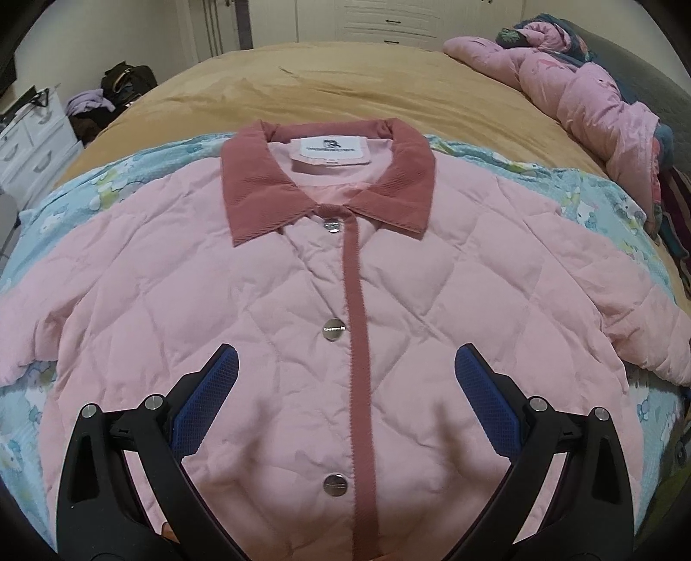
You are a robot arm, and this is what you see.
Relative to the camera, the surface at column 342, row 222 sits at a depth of 22 cm.
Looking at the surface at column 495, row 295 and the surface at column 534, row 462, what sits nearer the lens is the surface at column 534, row 462.
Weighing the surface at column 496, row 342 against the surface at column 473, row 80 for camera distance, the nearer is the surface at column 496, row 342.
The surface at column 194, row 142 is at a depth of 33 cm.
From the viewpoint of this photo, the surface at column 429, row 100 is 46 cm away.
